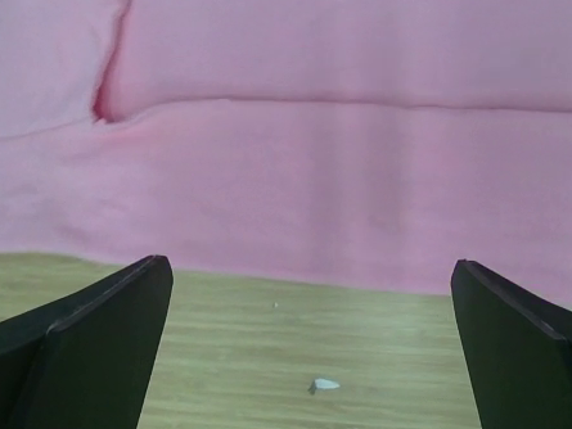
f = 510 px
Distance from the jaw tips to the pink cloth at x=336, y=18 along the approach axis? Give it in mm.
Estimated 200 millimetres.

